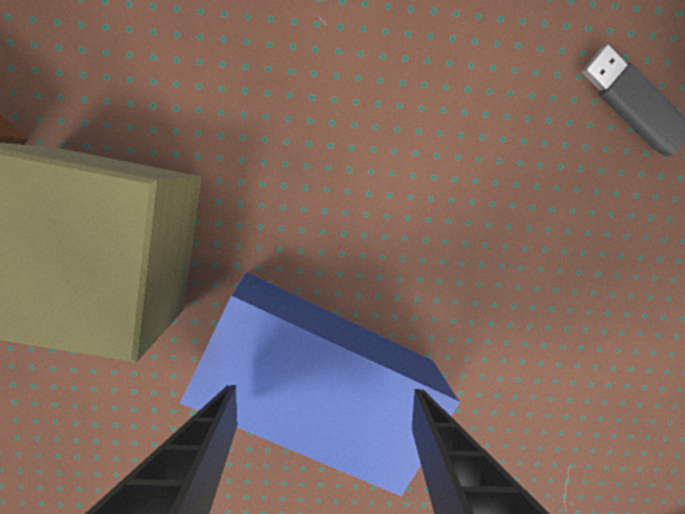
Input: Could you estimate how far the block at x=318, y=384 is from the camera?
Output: approx. 172 mm
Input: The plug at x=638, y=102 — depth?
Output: approx. 192 mm
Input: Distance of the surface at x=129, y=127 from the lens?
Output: approx. 187 mm
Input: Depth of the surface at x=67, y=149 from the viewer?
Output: approx. 187 mm
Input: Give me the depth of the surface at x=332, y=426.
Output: approx. 176 mm
